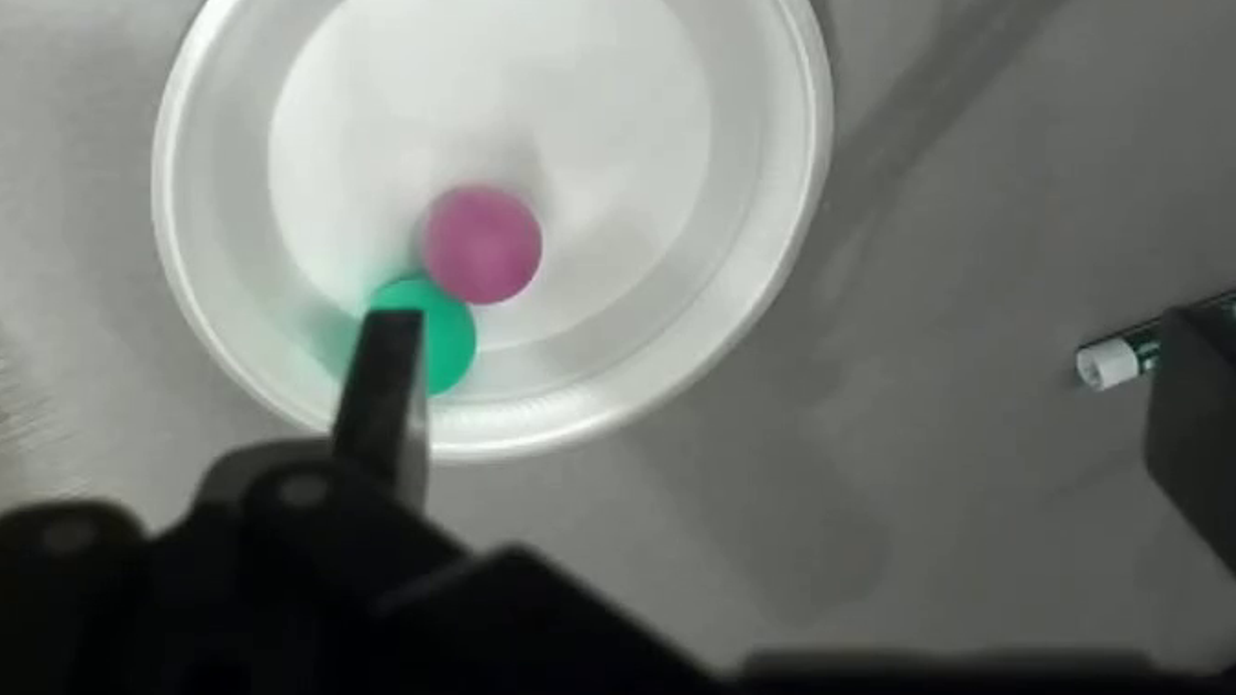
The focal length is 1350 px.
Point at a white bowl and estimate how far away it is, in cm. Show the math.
Location: (512, 19)
Edge pixels: (172, 71), (809, 212)
Size in the image = √((809 - 172)² + (212 - 71)²) = 652 px
True size ≈ 22.2 cm
Distance = focal length · true size / size in the image = 1350 · 22.2 / 652 = 46.0 cm
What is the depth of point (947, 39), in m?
0.490
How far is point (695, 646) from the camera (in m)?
0.595
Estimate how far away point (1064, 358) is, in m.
0.579
